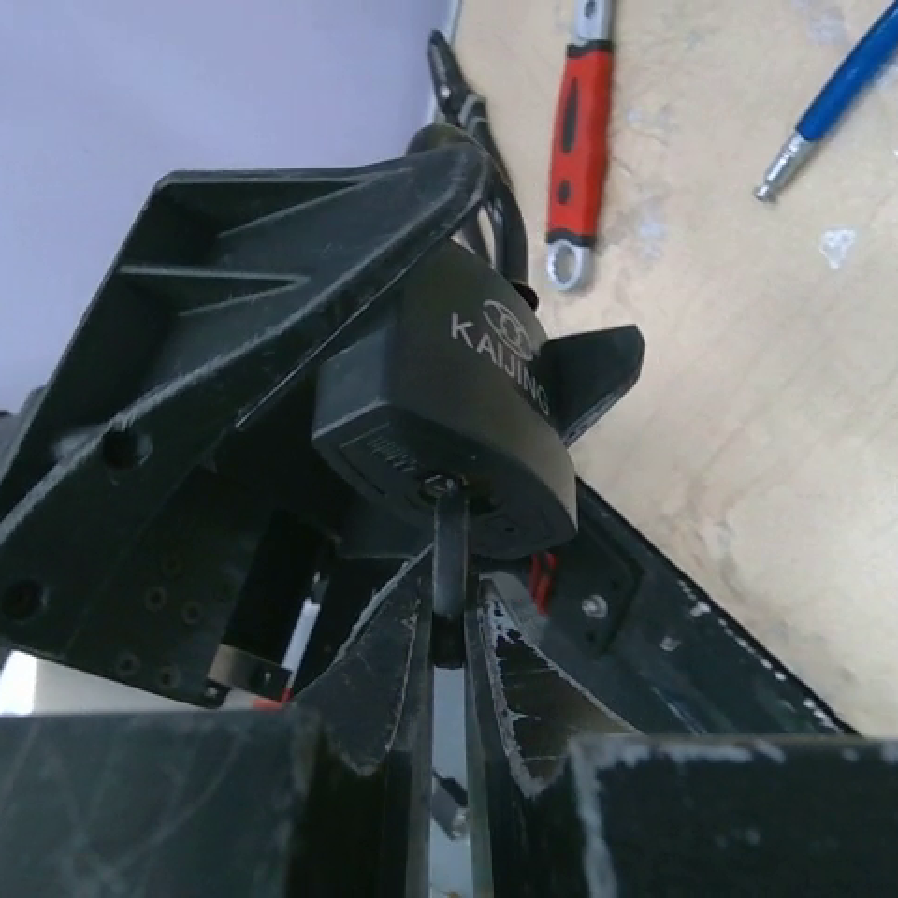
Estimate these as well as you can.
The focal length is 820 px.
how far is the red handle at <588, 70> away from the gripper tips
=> 38.0 cm
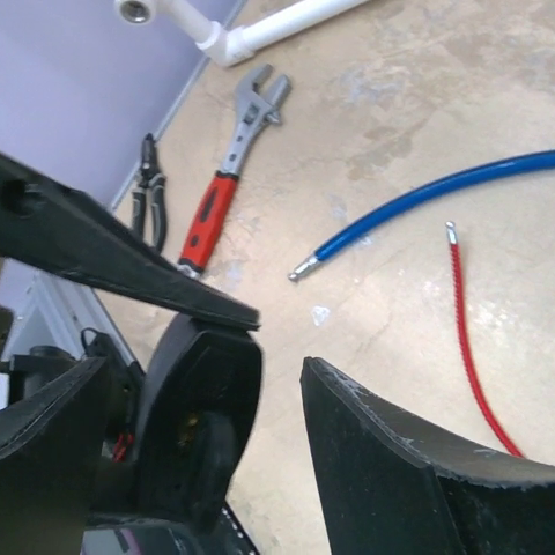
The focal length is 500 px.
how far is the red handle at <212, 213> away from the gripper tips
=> 38.5 cm
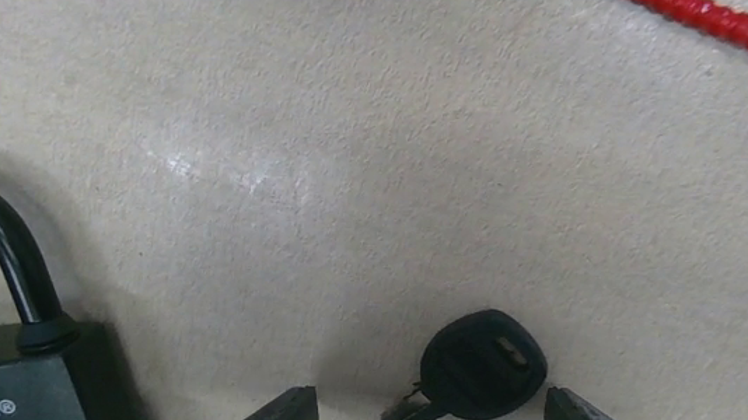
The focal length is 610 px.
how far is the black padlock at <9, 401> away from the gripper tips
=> 9.5 cm
